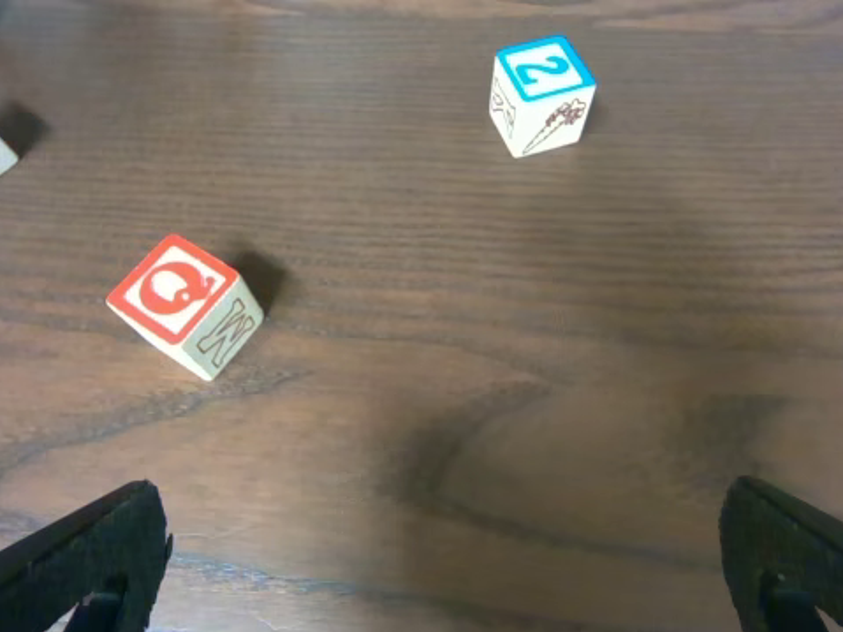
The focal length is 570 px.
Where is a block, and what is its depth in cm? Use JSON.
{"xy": [542, 85], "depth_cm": 20.8}
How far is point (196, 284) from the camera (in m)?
0.174
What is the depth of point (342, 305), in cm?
20.4
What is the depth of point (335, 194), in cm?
22.4
